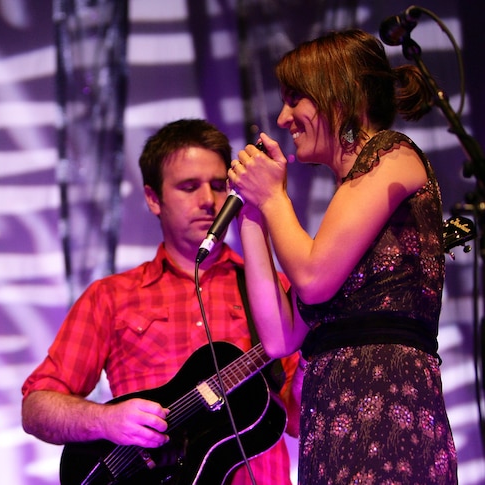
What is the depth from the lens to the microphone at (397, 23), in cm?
450.2
